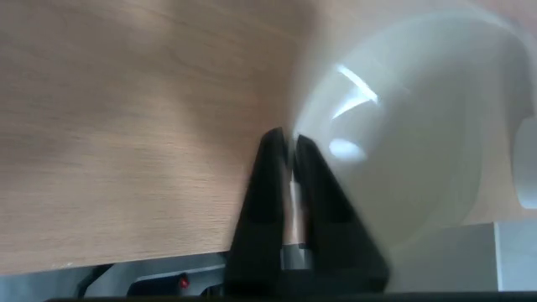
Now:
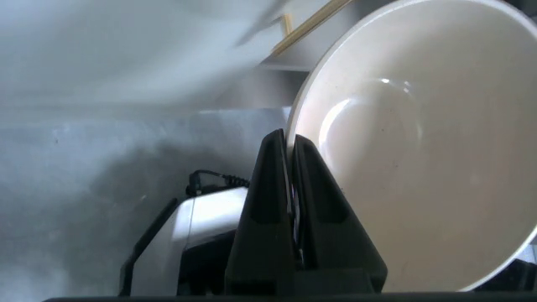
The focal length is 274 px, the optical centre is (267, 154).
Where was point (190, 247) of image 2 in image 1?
[137, 281]
